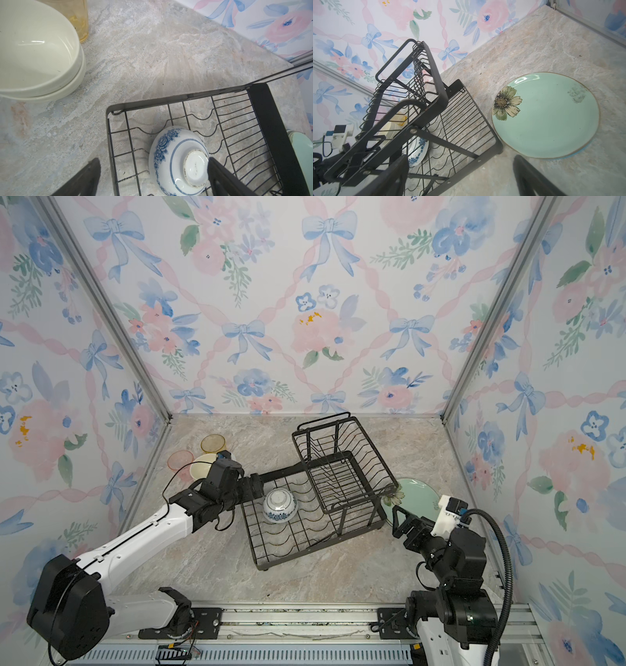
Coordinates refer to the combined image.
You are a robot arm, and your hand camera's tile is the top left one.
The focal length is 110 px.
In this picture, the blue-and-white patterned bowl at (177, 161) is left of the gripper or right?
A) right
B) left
A
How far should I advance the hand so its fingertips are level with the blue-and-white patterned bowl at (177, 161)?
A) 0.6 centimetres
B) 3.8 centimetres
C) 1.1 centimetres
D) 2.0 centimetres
B
